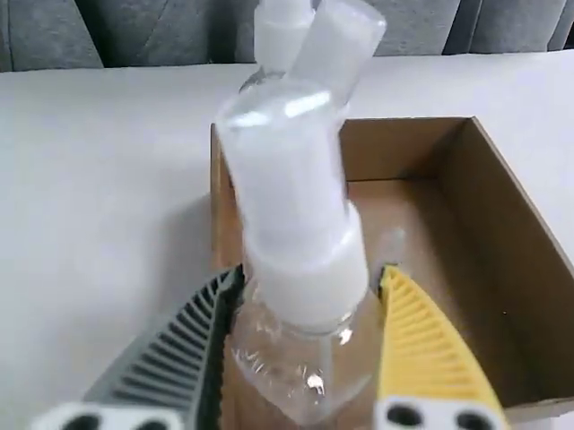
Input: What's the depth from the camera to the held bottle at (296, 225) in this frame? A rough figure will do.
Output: 8 cm
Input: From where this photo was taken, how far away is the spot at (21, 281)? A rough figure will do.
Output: 23 cm
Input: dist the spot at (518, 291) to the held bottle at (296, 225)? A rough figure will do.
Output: 20 cm
